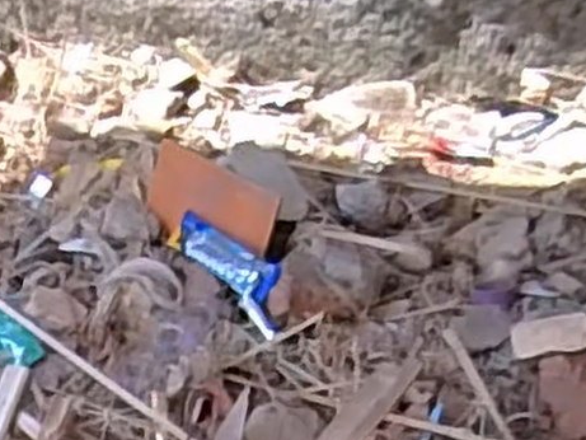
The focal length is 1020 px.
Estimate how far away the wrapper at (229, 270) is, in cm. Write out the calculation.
Endpoints: (178, 231), (276, 332)
Real size ≈ 15.8 cm
Size in pixels = √((276 - 178)² + (332 - 231)²) = 141 px
Depth = focal length × real size / size in pixels = 1020 × 15.8 / 141 = 114.3 cm
